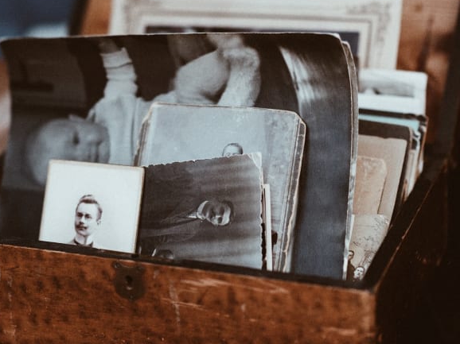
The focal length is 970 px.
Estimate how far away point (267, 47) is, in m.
0.608
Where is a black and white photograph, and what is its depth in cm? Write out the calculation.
Location: (178, 71)
Opposite edges: (13, 102), (353, 128)
Apparent span = √((353 - 13)² + (128 - 102)²) = 341 px
Actual span ≈ 22.7 cm
Depth = focal length × actual span / apparent span = 970 × 22.7 / 341 = 64.6 cm
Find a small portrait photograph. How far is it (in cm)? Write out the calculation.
Location: (203, 211)
Opposite edges: (141, 214), (260, 208)
Apparent span = √((260 - 141)² + (214 - 208)²) = 119 px
Actual span ≈ 7.5 cm
Depth = focal length × actual span / apparent span = 970 × 7.5 / 119 = 61.1 cm
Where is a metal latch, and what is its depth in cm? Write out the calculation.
Location: (129, 281)
Opposite edges: (118, 262), (137, 299)
Apparent span = √((137 - 118)² + (299 - 262)²) = 42 px
Actual span ≈ 2.4 cm
Depth = focal length × actual span / apparent span = 970 × 2.4 / 42 = 55.4 cm
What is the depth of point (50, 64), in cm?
67.3
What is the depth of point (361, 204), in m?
0.624
